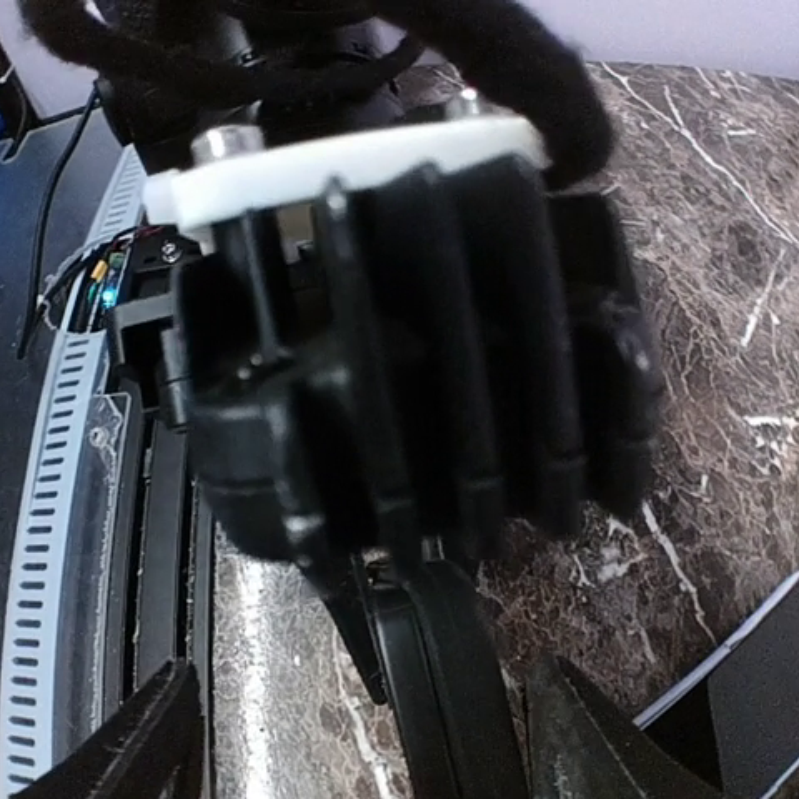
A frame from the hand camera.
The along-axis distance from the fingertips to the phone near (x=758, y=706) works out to 0.051 m.
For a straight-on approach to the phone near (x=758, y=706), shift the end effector 0.179 m to the right and 0.121 m down.
